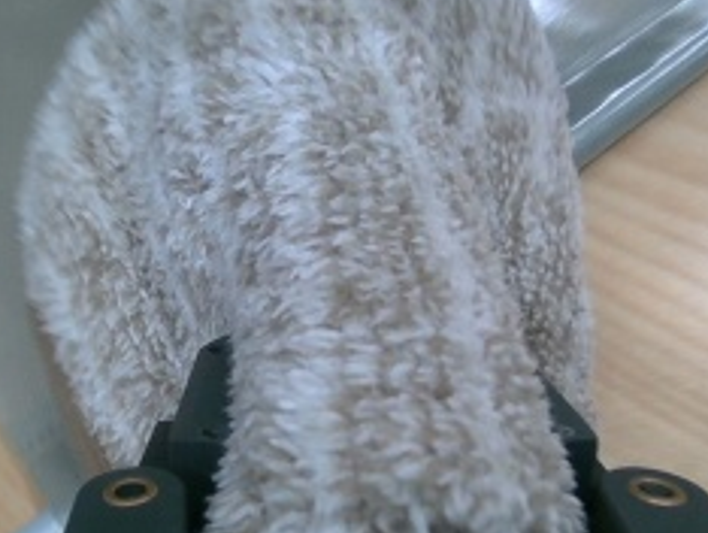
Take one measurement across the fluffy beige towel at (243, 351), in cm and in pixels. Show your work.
Real span ~ 9.5 cm
Edge pixels: (52, 351), (588, 351)
Span in pixels = 588 - 52 = 536 px
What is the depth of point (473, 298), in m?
0.084
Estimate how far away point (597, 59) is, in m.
0.186
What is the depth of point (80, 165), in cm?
12.4
